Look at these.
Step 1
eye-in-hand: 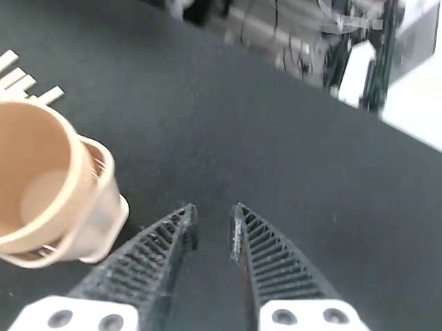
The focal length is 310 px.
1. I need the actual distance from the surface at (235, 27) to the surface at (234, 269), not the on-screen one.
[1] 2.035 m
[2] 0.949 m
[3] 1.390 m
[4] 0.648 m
2
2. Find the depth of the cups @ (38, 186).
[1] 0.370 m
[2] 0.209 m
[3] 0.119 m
2
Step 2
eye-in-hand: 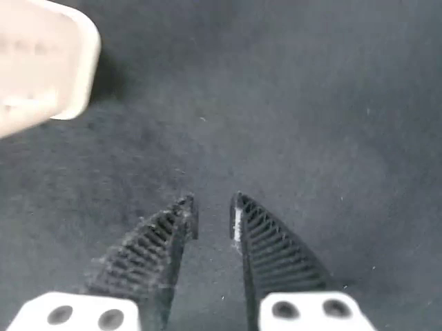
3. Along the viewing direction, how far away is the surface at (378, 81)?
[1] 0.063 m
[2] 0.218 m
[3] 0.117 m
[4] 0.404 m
2
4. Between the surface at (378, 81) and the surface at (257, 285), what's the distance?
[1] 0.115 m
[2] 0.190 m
2
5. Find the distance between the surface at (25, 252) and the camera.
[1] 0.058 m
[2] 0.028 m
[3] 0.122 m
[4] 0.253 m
4
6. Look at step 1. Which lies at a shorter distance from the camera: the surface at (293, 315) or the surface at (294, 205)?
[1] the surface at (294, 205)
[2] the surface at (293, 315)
2
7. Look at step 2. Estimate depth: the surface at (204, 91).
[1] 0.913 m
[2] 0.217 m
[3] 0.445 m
2
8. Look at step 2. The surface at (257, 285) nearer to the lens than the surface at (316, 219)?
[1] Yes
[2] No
1
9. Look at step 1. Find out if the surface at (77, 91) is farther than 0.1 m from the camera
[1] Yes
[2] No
1
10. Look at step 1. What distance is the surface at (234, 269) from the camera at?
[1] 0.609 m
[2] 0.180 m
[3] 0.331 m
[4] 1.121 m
3
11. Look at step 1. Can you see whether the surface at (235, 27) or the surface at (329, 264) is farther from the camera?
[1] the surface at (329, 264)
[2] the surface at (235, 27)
2
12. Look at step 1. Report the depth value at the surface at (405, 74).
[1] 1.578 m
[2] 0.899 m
2
